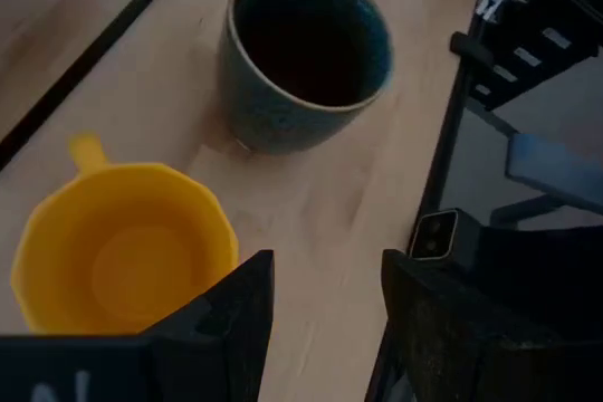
Question: If a tool must reach the yellow-orange ceramic mug @ 126,250 from the side not facing the dark mug @ 305,48, is that left or right, from the camera's view?
Answer: left

Question: If the yellow-orange ceramic mug @ 126,250 had been mistakenly moved to exactly where the dark mug @ 305,48 is, which way would it need to go back in the image, right or left?
Answer: left

